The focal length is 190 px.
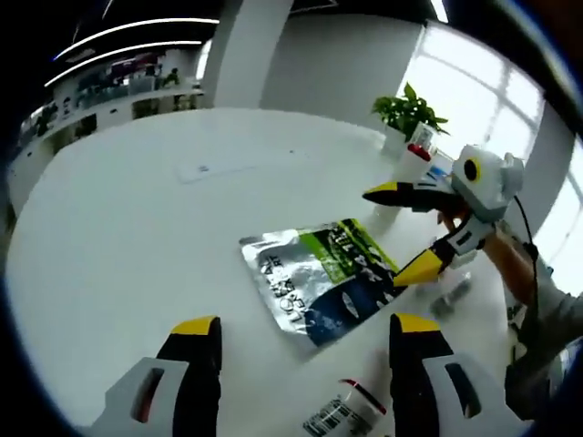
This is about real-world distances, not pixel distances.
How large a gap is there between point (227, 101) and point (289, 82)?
4.157 feet

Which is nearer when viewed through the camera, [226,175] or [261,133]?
[226,175]

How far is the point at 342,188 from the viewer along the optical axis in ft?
1.076

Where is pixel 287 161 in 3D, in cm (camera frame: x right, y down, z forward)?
(-2.5, -13.2, 34.9)

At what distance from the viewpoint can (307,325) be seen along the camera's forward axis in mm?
134

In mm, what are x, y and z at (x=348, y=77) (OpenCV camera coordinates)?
(651, -2089, 1955)

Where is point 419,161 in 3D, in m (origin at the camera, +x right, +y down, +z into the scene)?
(0.163, -0.095, 0.216)

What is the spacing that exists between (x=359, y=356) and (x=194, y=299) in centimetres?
13.3

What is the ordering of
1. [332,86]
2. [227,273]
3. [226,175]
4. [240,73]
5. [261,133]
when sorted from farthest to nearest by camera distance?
1. [332,86]
2. [240,73]
3. [261,133]
4. [226,175]
5. [227,273]

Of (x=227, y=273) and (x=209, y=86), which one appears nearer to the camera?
(x=227, y=273)

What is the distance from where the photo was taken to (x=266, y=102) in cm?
306.4

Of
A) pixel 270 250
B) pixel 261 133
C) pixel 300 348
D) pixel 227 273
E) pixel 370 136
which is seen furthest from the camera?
pixel 370 136

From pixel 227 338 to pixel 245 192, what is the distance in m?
0.178

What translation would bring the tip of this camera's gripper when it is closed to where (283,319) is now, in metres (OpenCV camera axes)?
(-0.010, 0.015, 0.009)

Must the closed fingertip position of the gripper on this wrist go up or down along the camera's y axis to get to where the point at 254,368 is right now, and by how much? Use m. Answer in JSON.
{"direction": "down", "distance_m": 0.039}

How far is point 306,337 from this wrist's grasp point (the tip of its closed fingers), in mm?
28

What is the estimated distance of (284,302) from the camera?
14.3cm

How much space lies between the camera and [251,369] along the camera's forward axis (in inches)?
3.91

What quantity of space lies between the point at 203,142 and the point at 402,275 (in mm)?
413

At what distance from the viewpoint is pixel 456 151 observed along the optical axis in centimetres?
148.3

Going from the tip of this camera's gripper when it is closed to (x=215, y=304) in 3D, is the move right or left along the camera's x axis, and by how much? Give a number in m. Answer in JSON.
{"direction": "left", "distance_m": 0.061}

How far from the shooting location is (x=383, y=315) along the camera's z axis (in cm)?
15.5

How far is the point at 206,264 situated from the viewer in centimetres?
14.9

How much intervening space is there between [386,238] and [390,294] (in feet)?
0.317

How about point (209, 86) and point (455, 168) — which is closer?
point (455, 168)

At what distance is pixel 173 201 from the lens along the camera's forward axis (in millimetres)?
190

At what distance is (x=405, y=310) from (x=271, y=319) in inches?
5.32
